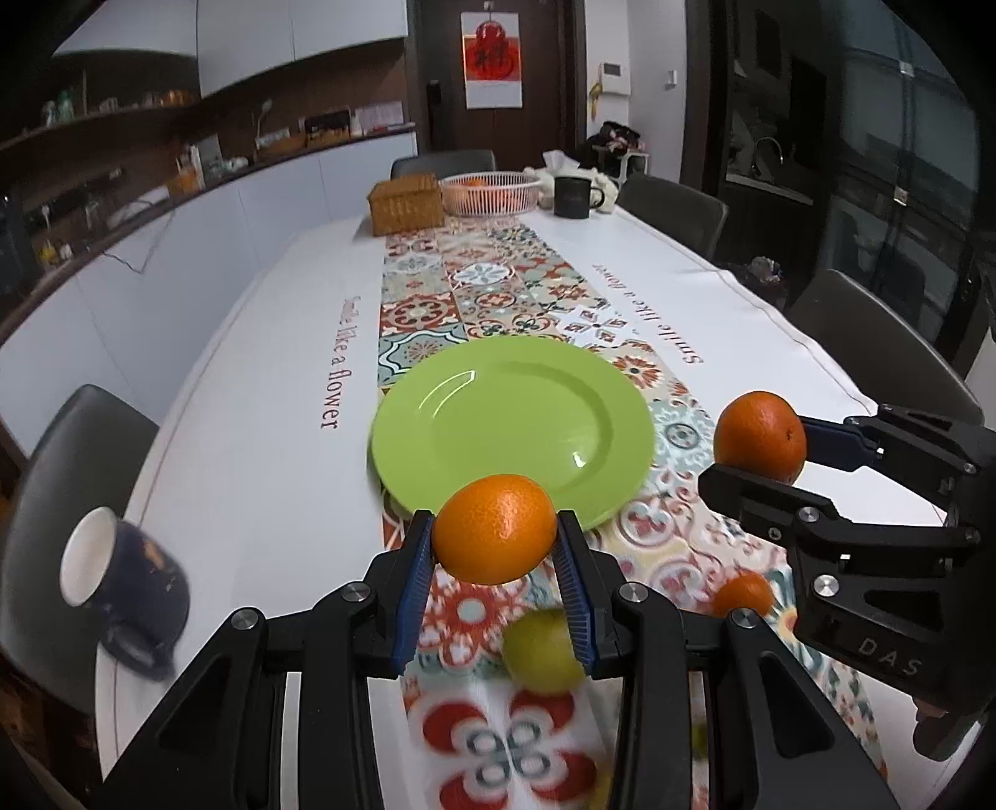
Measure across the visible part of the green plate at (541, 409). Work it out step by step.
Physical size ≈ 21.6 cm
Opposite edges: (377, 414), (653, 442)
Apparent size = √((653 - 377)² + (442 - 414)²) = 277 px
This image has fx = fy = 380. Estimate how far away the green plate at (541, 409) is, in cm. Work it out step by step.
Depth = focal length · physical size / apparent size = 380 · 21.6 / 277 = 29.6 cm
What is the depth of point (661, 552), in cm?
22.5
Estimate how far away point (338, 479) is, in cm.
28.0
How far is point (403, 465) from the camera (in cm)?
26.8
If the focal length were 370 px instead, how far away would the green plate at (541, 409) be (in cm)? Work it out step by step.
Depth = focal length · physical size / apparent size = 370 · 21.6 / 277 = 28.9 cm
